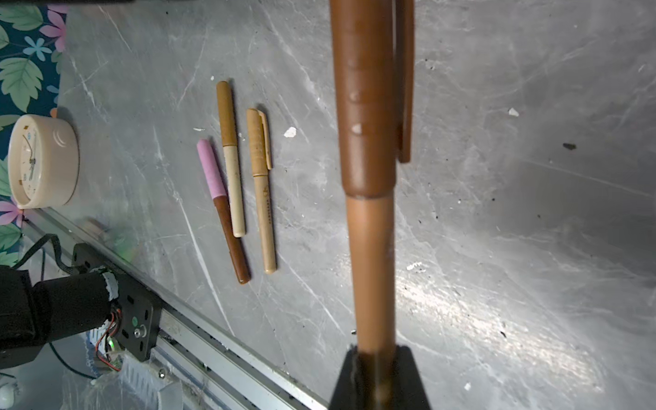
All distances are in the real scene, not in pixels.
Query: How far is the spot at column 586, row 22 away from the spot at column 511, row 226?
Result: about 11.4 centimetres
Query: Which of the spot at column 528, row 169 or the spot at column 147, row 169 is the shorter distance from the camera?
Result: the spot at column 528, row 169
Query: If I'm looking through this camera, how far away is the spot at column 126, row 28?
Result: about 42.8 centimetres
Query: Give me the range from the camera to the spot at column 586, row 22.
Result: about 14.7 centimetres
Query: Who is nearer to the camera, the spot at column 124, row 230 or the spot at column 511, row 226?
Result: the spot at column 511, row 226
